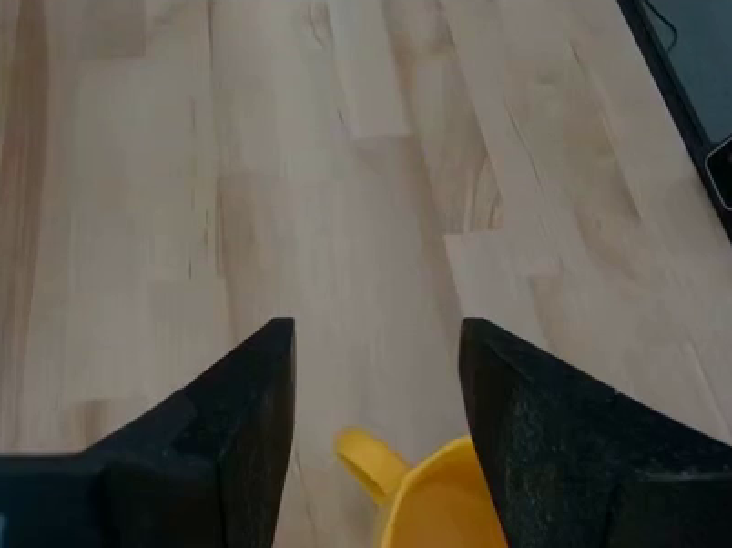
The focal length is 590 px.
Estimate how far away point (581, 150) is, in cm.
41.8
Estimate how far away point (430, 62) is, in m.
0.443
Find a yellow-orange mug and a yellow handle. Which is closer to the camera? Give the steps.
Yellow-orange mug: at (441, 534), depth ≈ 29.5 cm
Yellow handle: at (372, 461), depth ≈ 24.1 cm
Compare the depths: 24.1 < 29.5
Closer: yellow handle
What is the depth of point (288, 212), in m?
0.379
